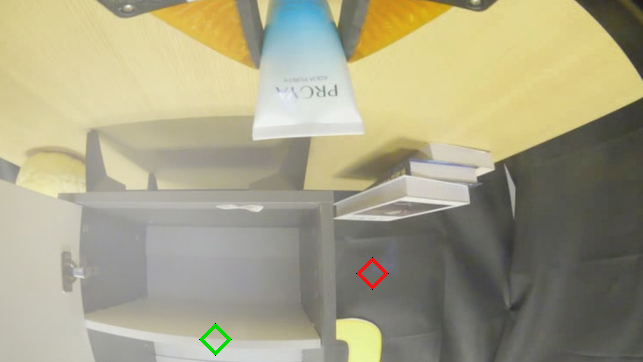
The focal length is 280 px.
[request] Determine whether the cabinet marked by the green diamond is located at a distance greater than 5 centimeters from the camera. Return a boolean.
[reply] true
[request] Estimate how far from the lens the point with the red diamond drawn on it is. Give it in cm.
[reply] ~32.2 centimeters
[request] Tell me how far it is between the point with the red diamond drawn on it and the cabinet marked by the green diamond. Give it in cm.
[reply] ~24.8 centimeters
